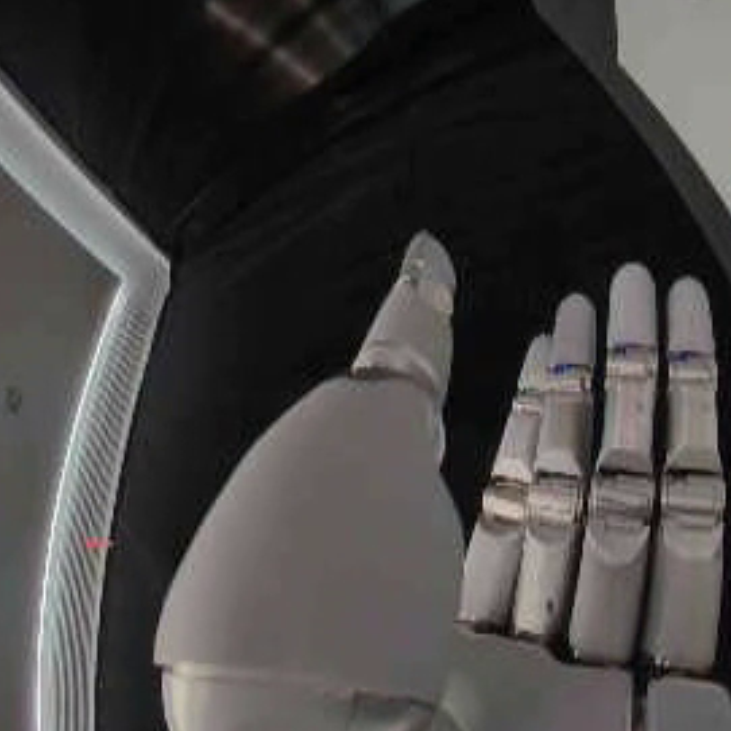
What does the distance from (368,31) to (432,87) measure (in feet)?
0.838

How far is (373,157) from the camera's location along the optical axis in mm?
1100

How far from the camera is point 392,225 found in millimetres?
928

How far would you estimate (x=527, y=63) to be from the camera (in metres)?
0.947

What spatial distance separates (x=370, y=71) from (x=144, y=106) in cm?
81.0

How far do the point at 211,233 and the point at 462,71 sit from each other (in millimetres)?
1116

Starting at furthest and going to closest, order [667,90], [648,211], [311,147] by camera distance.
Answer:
[311,147], [648,211], [667,90]

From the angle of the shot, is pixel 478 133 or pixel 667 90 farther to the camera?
pixel 478 133

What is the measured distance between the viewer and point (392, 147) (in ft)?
3.532

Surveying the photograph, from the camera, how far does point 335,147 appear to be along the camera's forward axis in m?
1.252

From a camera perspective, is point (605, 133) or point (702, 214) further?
point (605, 133)

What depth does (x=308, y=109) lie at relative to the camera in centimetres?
117.2

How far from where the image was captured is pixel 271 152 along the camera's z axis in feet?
4.225

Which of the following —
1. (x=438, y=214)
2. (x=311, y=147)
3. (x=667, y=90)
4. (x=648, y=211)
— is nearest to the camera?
(x=667, y=90)

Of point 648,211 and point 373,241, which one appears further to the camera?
point 373,241

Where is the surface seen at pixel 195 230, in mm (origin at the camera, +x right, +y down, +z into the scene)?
(-757, -480, 1536)

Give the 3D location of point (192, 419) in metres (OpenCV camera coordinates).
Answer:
(-0.536, 0.120, 1.082)

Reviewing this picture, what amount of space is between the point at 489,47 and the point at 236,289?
1.027 metres

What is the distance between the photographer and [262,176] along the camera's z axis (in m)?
1.361

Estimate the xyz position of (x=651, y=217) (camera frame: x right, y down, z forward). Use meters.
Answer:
(0.542, -0.254, 0.558)

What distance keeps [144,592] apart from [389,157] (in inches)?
50.21

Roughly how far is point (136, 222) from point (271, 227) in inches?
30.29

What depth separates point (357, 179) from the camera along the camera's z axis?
1094 mm
